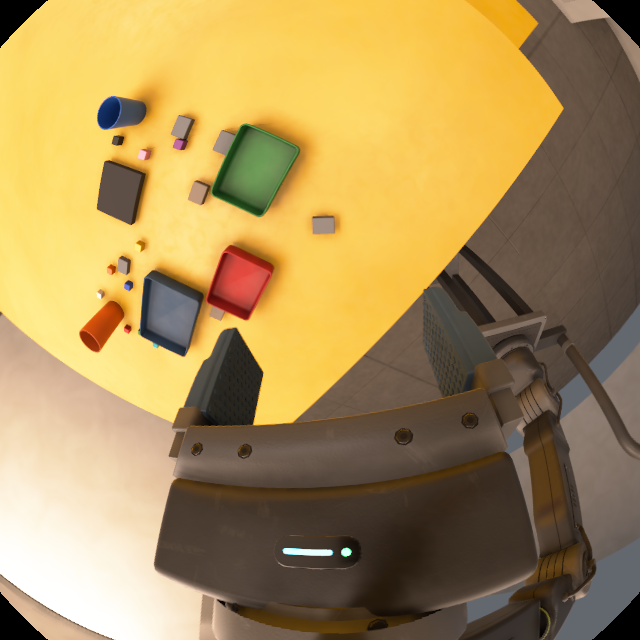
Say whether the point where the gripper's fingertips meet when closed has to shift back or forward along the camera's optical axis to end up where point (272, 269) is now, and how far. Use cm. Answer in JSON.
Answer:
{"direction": "forward", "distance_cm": 32.0}

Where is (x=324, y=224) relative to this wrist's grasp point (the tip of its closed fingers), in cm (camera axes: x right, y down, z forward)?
(0.1, -17.0, 27.7)

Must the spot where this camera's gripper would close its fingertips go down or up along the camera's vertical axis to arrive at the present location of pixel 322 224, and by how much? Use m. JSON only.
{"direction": "up", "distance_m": 0.170}

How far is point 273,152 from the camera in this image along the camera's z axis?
33.6cm

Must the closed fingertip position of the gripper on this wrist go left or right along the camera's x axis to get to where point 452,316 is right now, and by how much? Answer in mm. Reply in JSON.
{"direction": "right", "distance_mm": 46}

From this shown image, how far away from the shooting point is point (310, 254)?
45.8cm

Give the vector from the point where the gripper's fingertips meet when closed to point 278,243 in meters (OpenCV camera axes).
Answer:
(-0.083, -0.148, 0.314)

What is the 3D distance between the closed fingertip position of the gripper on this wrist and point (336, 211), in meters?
0.339

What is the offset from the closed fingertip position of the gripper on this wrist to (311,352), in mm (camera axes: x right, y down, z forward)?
(-28, 71, 485)

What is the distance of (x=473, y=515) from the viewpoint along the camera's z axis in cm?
3.4

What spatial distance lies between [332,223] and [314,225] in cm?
3.1

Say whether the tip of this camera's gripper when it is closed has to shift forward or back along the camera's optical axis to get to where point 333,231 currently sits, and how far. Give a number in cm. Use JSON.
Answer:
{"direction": "forward", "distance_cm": 28.4}

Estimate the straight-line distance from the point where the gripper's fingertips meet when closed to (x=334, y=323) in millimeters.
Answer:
429

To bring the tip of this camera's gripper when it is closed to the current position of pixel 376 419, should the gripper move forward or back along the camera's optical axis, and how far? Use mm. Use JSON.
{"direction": "back", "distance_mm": 69}

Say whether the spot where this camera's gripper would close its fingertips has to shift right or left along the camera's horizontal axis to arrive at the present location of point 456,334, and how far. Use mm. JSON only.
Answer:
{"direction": "right", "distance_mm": 44}

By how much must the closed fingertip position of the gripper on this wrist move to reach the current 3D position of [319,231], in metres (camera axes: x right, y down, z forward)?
(-0.008, -0.160, 0.285)

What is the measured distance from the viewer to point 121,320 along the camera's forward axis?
1.772ft

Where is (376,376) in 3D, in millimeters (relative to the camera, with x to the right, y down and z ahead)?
(434, 434, 1878)

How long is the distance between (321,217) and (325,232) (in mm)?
27

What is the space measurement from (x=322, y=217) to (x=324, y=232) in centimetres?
2.7
